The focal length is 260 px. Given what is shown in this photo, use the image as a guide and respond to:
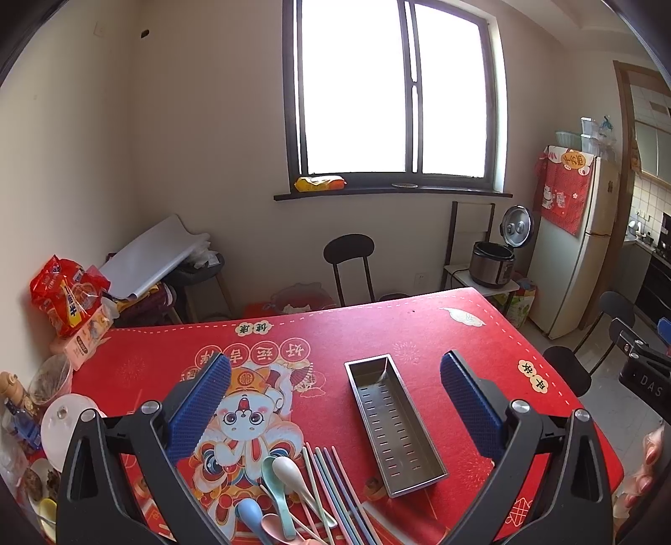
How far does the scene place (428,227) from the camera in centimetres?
145.7

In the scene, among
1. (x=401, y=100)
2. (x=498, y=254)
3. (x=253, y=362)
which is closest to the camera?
(x=253, y=362)

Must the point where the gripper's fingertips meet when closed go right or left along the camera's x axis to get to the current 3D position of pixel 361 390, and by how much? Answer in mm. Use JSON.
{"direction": "right", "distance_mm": 57}

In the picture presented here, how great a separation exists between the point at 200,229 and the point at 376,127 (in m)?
1.117

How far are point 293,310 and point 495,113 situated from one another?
1.894 meters

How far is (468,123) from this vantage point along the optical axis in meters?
1.318

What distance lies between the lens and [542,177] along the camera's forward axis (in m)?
1.292

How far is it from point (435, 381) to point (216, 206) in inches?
48.01

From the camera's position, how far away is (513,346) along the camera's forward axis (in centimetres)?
53.1

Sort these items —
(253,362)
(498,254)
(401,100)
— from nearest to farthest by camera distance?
(253,362) < (401,100) < (498,254)

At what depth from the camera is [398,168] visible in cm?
140.6

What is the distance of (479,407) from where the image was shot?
74 mm

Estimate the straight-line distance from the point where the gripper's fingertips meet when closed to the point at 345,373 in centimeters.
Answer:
42.8

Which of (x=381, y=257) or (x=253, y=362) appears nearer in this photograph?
(x=253, y=362)

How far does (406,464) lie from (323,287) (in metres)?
1.196

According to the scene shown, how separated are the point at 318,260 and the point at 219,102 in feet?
3.323

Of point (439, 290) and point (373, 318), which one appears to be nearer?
point (373, 318)

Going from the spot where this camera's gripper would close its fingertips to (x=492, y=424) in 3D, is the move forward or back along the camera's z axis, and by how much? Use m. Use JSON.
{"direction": "back", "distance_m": 0.067}

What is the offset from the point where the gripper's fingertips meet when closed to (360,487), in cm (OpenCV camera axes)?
(4.3, 28.9, 17.2)

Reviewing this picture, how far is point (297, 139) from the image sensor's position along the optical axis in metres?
1.198

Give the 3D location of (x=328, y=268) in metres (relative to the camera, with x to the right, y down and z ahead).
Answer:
(-0.025, -0.063, 1.455)

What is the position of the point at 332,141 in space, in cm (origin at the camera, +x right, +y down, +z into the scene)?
(-0.6, -74.6, 126.6)

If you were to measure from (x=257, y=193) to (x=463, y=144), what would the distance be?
4.395ft

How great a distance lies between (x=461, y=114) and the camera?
4.202ft

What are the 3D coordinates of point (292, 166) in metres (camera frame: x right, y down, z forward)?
(-0.211, -0.590, 1.248)

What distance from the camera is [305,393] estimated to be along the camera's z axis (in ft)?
1.576

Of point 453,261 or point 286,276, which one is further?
point 453,261
